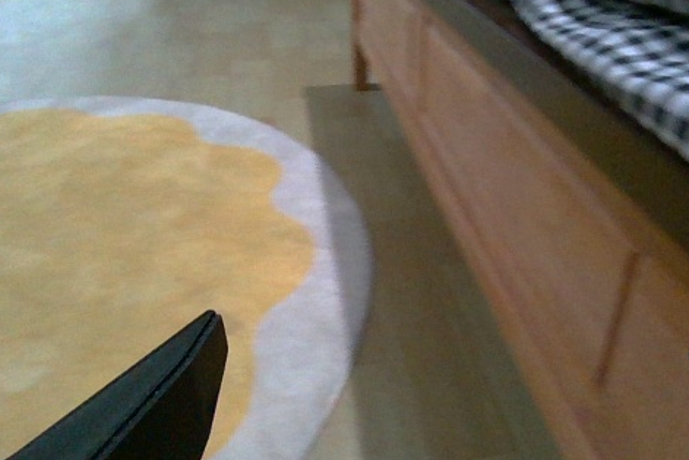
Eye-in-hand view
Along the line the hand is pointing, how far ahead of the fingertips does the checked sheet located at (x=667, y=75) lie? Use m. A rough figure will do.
Roughly 0.22 m

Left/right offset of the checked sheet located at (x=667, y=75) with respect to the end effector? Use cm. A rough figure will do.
Right: 13 cm

